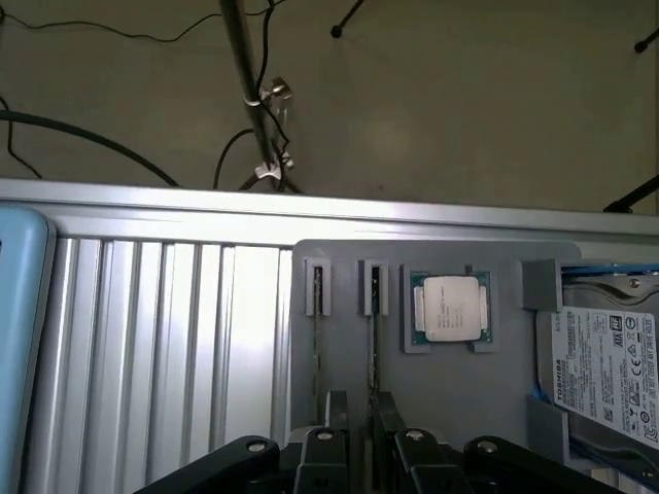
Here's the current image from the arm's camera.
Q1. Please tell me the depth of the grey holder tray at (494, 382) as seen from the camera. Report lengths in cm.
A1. 27

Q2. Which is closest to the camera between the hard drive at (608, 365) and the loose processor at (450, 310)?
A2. hard drive

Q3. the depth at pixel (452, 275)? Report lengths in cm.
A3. 27

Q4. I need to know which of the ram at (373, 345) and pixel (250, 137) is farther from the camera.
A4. pixel (250, 137)

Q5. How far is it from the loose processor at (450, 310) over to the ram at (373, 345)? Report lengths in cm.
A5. 6

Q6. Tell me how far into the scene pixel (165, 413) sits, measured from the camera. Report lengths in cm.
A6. 26

